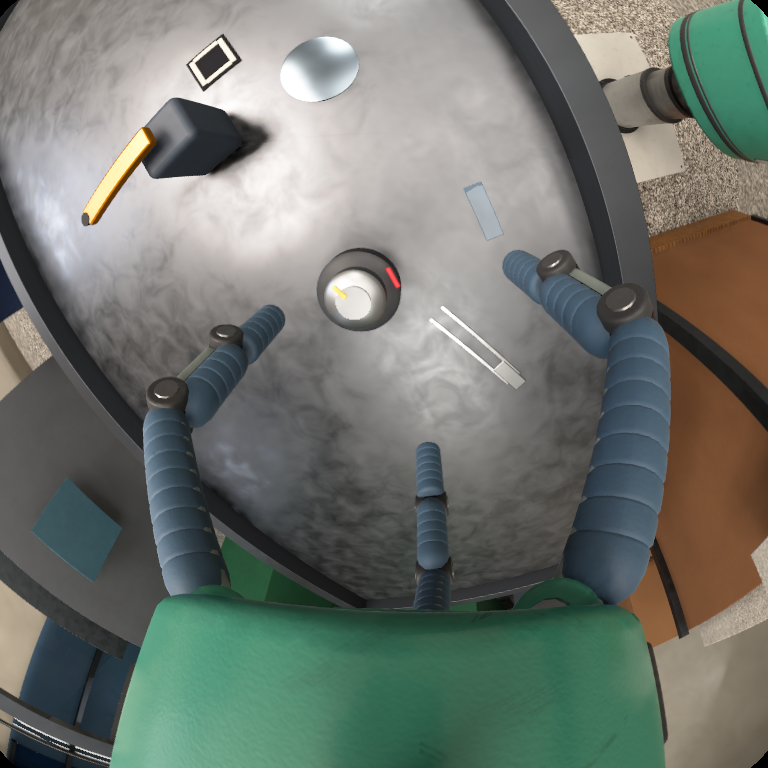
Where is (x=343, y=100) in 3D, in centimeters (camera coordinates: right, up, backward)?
(-4.9, 34.4, -27.9)

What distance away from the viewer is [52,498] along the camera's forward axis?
1074 mm

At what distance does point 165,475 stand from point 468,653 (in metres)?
0.076

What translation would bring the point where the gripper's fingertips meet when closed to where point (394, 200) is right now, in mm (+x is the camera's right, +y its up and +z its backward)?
(2, 211, -187)

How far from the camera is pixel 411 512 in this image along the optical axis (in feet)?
2.327

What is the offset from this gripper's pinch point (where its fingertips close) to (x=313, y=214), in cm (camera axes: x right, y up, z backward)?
(-10.2, 20.3, -20.2)

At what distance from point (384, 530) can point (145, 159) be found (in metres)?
0.869

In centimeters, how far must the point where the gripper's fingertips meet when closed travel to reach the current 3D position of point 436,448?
6.8

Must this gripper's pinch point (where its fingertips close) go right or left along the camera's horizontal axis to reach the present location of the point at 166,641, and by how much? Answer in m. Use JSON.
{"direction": "left", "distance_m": 0.037}

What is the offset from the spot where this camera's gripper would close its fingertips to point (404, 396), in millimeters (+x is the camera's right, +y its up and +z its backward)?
(22, -37, -354)

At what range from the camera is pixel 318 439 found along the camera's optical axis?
1.940ft

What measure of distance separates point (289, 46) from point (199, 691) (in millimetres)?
513

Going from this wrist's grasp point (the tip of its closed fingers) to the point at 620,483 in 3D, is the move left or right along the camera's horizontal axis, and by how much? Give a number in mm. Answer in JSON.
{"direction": "right", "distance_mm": 27}

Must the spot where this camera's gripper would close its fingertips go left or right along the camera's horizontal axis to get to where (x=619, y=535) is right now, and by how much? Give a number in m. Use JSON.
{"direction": "right", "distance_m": 0.024}

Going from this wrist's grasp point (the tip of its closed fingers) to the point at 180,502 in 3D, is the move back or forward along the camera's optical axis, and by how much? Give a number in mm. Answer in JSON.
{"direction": "back", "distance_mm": 105}

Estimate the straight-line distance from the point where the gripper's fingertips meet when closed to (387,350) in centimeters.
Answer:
31.1

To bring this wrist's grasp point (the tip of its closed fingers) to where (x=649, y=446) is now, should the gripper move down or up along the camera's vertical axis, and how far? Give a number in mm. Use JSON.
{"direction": "down", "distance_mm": 27}

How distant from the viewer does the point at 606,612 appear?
0.95 inches

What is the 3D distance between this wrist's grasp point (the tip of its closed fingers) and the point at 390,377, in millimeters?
335

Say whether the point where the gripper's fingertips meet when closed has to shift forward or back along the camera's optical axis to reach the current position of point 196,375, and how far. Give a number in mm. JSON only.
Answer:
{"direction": "back", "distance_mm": 70}
